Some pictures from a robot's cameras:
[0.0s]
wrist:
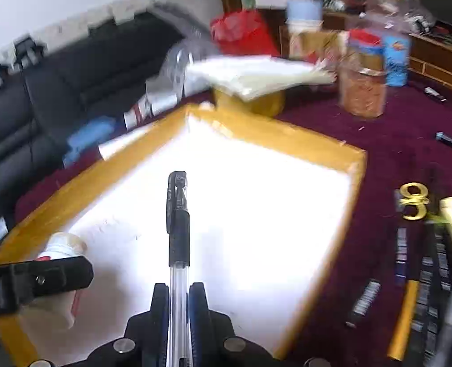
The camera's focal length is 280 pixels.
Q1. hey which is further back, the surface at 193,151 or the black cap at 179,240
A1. The surface at 193,151 is further away.

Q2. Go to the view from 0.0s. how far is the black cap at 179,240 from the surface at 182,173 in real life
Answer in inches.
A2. Roughly 2.0 inches in a straight line.

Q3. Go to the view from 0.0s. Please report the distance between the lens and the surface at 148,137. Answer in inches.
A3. Depth: 12.3 inches.

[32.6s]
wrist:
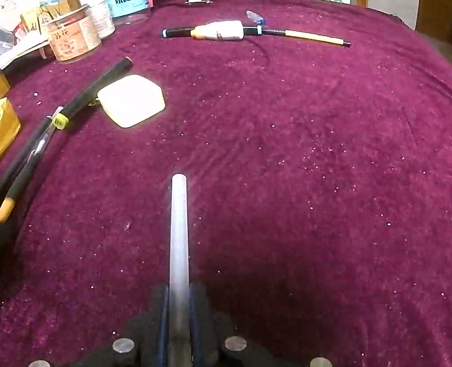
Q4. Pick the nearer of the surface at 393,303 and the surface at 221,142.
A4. The surface at 393,303, I think.

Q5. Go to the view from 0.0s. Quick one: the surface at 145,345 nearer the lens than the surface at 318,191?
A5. Yes.

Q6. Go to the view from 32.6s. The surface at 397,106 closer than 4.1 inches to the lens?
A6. No.

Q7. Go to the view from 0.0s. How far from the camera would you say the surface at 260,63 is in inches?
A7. Roughly 18.8 inches from the viewpoint.

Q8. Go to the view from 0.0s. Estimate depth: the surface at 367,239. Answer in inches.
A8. Maybe 9.1 inches.

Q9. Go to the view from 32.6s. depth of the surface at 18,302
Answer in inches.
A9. Roughly 4.5 inches.

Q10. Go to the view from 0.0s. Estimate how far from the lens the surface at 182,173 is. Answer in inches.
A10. Maybe 6.7 inches.

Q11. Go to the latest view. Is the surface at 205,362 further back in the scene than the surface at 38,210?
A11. No.

